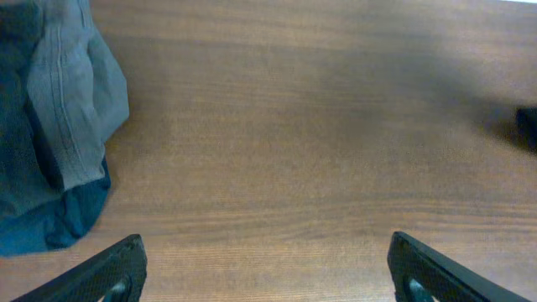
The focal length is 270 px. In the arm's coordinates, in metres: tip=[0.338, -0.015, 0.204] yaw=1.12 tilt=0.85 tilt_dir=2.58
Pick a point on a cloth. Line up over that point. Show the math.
Cloth: at (77, 83)
Where the gripper would land: (244, 257)
Error right in the picture ≈ -0.166 m
Error up in the picture ≈ 0.150 m
Picture right, in the arm's axes = (cos(yaw), sin(yaw)) = (cos(1.12), sin(1.12)) = (0.436, 0.900)
Picture up, in the arm's axes = (-sin(yaw), cos(yaw)) = (-0.900, 0.436)
Move = error right × picture right + error up × picture up = -0.166 × (0.436, 0.900) + 0.150 × (-0.900, 0.436) = (-0.207, -0.084) m
Target = tip + move = (0.338, -0.015) + (-0.207, -0.084) = (0.131, -0.099) m
Distance to move = √((-0.207)² + (-0.084)²) = 0.223 m
Lined up already (within 0.02 m)? 0.223 ≥ 0.02, so no
